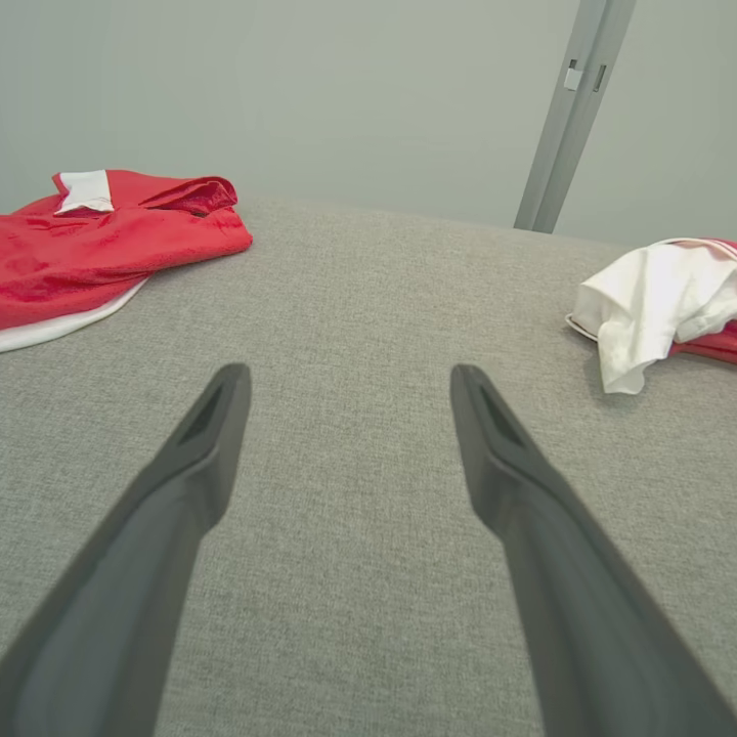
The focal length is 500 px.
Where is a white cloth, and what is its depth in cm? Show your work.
Pixel: (683, 285)
Endpoints: (632, 252), (687, 340)
Apparent span = √((687 − 632)² + (340 − 252)²) = 104 px
Real span ≈ 5.9 cm
Distance = focal length × real span / apparent span = 500 × 5.9 / 104 = 28.4 cm
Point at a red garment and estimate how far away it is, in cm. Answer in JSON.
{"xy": [23, 288], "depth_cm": 28.2}
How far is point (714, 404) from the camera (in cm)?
27.9
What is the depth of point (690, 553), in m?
0.209
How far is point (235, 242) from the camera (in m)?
0.374
